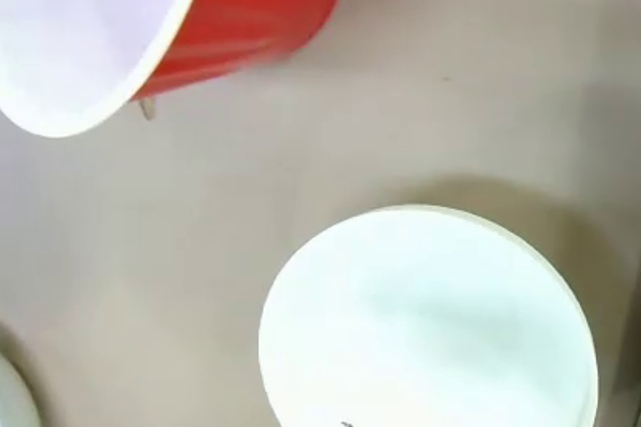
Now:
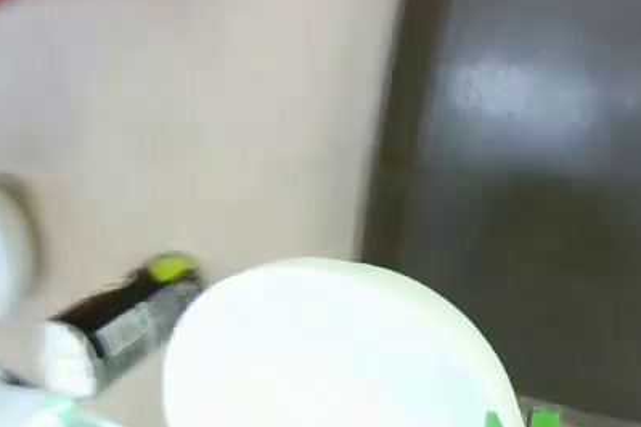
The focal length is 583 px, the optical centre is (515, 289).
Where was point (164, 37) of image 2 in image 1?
[202, 188]
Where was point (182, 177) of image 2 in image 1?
[246, 381]
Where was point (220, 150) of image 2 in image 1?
hidden
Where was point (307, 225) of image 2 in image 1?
out of view
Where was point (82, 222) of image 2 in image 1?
[105, 404]
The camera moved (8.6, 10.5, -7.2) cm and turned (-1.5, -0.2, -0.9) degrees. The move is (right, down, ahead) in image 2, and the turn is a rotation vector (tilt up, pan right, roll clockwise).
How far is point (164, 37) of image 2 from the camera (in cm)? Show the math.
Same point in image 1: (202, 188)
Lens distortion: too large to triangulate
Estimated depth ≈ 29.1 cm
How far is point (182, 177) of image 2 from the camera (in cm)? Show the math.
Same point in image 1: (246, 381)
Lens distortion: too large to triangulate
Estimated depth ≈ 32.3 cm
